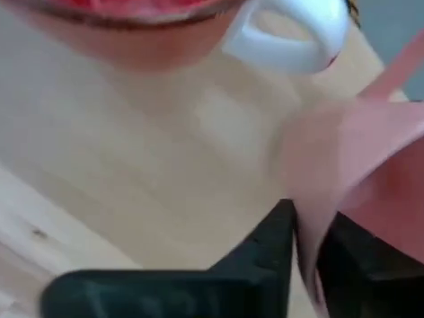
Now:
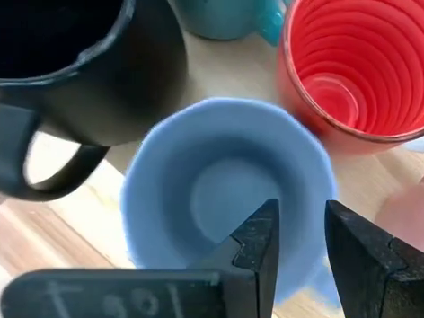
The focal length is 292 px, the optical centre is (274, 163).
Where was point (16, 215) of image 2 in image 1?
out of view
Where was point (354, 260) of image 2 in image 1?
on the gripper
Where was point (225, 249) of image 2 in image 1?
on the gripper
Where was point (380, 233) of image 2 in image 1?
on the gripper
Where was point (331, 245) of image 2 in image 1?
on the gripper
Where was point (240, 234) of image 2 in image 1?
on the gripper
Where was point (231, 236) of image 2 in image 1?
on the gripper
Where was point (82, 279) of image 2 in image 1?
on the gripper
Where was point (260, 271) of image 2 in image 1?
on the gripper
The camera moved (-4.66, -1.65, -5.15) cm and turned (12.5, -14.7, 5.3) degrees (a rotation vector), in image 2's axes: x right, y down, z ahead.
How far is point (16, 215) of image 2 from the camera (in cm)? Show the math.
In image 1: out of view, so can't triangulate
Depth ≈ 30.8 cm
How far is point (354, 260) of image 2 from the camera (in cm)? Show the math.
In image 1: it moves with the camera, so can't triangulate
Depth ≈ 7.5 cm
